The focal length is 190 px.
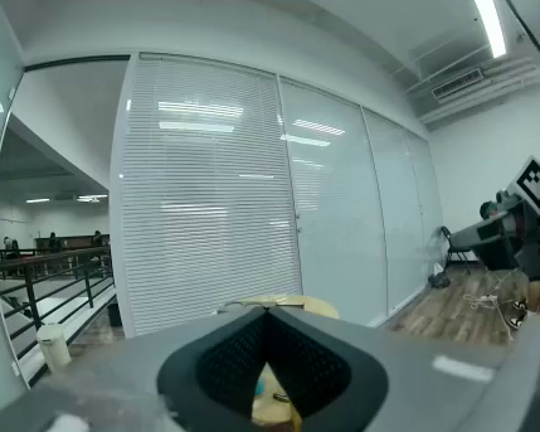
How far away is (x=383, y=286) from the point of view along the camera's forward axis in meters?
1.811

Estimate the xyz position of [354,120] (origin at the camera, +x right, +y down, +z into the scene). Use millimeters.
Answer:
(888, -984, 1762)

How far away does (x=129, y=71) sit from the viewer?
2.843ft

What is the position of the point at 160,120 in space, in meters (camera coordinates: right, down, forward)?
(-0.678, -0.594, 0.989)

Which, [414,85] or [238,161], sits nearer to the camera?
[238,161]

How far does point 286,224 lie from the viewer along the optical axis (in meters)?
1.328

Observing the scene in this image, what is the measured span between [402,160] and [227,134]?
2245 mm

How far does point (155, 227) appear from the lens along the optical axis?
957 millimetres

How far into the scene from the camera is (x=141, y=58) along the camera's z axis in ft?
3.006

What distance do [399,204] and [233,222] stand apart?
197.3 cm

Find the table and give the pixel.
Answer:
(319,307)

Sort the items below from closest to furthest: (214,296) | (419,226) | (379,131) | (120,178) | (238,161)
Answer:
(120,178) < (214,296) < (238,161) < (379,131) < (419,226)

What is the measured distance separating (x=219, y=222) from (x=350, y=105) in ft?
5.922

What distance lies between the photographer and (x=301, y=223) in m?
1.369

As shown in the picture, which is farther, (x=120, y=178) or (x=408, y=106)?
(x=408, y=106)

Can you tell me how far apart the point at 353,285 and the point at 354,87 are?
82.69 inches

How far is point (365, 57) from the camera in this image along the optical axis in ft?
6.868

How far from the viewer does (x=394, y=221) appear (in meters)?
1.954
